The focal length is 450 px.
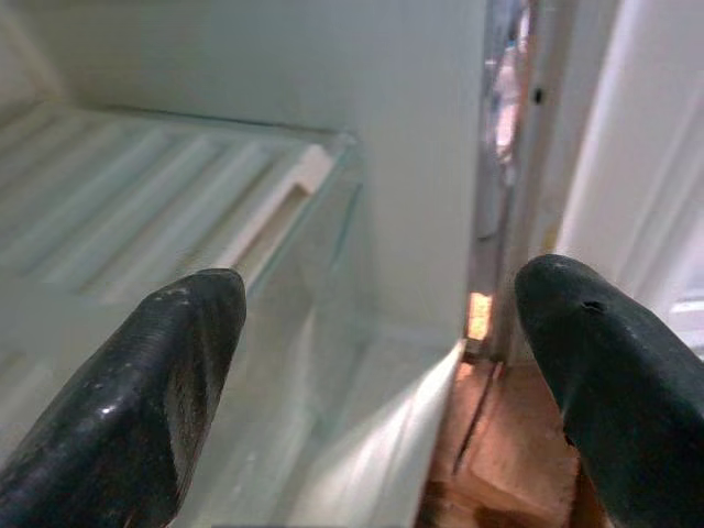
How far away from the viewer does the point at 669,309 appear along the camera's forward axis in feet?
0.872

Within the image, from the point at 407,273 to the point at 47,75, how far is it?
0.341 m

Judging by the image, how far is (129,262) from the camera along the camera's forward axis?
19.8 centimetres

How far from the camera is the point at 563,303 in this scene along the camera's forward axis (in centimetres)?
8.1

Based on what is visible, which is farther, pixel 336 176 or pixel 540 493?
pixel 540 493

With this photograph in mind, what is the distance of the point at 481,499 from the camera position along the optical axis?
44.9 cm

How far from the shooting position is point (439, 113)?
0.275 metres

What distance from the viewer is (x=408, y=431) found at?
1.272 feet

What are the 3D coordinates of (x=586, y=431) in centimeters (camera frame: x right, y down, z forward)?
(3.9, 2.9, 7.4)

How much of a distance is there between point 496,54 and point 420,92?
4.8 centimetres

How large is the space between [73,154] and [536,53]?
0.274 meters

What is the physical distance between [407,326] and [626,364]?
15.08 inches

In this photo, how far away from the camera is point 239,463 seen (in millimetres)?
283

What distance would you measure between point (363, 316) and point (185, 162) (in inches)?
9.53

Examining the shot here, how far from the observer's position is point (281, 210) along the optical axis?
23.2 cm

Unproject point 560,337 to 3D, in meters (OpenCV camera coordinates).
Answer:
(0.038, 0.014, 0.081)

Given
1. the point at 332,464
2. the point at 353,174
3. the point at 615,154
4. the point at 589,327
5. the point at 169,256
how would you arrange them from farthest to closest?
the point at 332,464, the point at 353,174, the point at 615,154, the point at 169,256, the point at 589,327

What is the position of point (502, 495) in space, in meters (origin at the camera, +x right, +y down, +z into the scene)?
(0.141, 0.220, 0.415)

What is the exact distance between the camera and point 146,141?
0.268 m

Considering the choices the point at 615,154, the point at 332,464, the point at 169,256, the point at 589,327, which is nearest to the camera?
the point at 589,327

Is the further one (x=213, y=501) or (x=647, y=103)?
(x=213, y=501)

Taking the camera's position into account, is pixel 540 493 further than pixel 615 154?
Yes

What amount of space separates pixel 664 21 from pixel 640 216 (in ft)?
0.331
